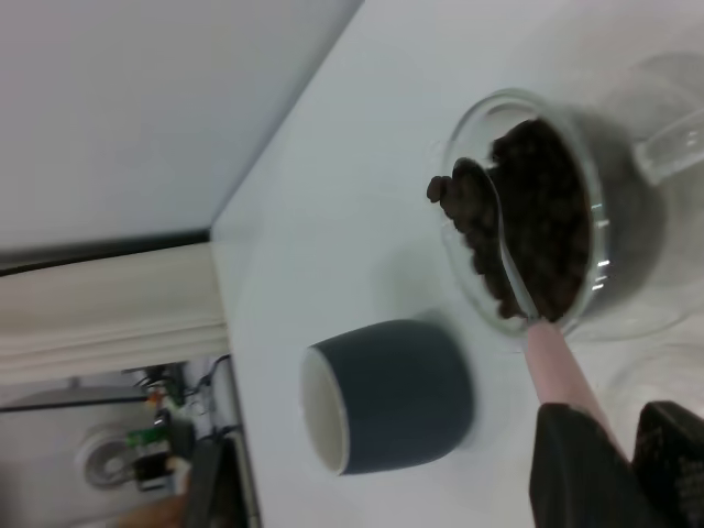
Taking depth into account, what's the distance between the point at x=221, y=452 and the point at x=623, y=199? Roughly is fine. Roughly 129 cm.
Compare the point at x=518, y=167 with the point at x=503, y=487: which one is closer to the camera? The point at x=518, y=167, it seems.
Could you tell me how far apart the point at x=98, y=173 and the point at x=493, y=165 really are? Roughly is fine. 57 cm
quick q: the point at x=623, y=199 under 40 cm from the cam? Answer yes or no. yes
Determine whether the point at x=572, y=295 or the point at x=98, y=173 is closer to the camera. It looks like the point at x=572, y=295 is nearer.
